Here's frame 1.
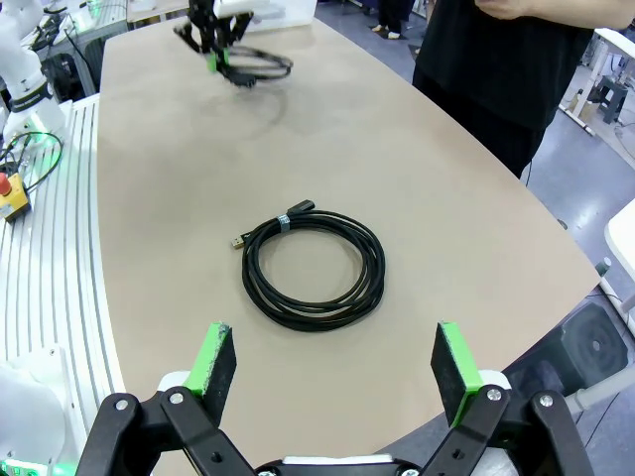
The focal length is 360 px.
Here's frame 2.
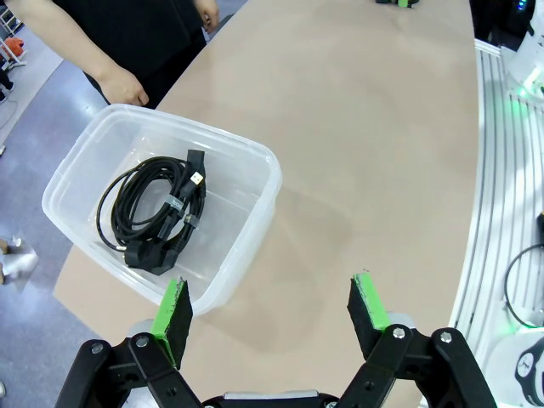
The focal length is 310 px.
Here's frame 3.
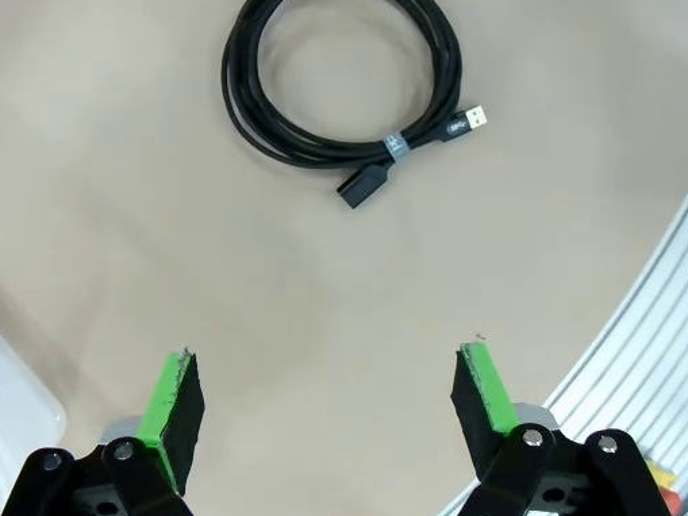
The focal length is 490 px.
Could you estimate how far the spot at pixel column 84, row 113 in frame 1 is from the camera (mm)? Estimated at 840 mm.
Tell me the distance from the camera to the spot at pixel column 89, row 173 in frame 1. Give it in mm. Estimated at 684 mm.
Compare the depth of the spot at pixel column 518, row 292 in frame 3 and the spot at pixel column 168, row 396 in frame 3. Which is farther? The farther one is the spot at pixel column 518, row 292 in frame 3.
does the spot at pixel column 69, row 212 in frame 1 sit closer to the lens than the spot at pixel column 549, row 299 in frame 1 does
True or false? False
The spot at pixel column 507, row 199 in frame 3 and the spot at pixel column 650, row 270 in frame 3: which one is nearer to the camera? the spot at pixel column 507, row 199 in frame 3
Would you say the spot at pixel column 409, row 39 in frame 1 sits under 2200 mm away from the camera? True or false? False
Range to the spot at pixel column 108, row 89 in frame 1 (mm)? I'd estimate 634 mm.
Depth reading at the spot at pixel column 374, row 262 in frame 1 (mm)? The depth is 386 mm.
